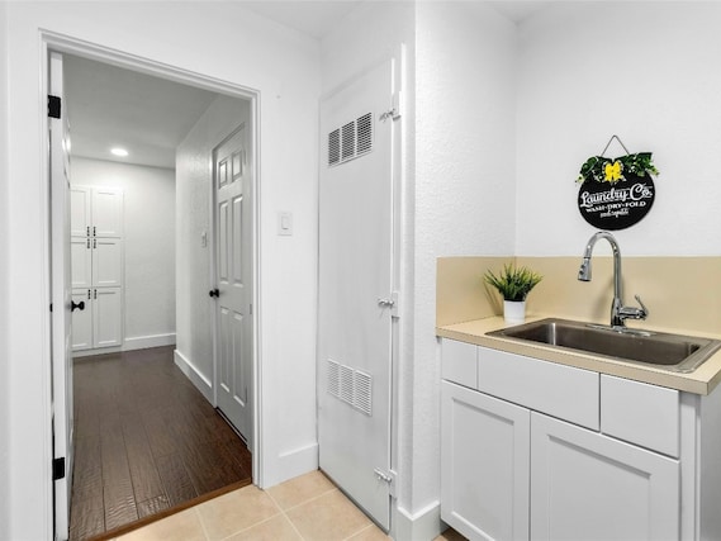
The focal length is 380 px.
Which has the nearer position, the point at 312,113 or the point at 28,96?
the point at 28,96

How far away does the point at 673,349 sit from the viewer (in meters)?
1.35

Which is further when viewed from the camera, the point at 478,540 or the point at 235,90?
the point at 235,90

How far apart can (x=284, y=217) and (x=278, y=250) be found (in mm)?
179

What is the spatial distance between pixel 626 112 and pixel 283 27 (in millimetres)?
1709

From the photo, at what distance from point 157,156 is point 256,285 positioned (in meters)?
3.61

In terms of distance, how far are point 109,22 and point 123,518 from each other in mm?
2167

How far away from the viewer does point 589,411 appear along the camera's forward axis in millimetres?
1133

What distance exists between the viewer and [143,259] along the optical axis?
16.8 ft

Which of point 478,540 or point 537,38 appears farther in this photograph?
point 537,38

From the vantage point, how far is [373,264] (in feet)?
5.72

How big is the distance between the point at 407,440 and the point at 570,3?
2153 mm

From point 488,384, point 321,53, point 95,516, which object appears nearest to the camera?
point 488,384

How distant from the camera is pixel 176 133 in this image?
3.87 metres

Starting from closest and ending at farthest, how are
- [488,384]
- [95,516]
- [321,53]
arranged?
[488,384] → [95,516] → [321,53]

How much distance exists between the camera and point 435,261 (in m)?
1.63

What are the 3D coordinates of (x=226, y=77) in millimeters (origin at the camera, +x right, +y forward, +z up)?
(-645, 1846, 928)

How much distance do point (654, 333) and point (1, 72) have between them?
2.49 m

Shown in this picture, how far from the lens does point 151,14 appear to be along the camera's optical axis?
1.67 meters

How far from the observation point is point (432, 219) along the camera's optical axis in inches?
63.5

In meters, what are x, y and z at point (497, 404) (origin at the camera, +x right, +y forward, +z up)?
(0.51, 1.39, -0.50)

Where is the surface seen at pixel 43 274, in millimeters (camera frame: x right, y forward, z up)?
(-1196, 1473, -14)

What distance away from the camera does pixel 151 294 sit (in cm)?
518
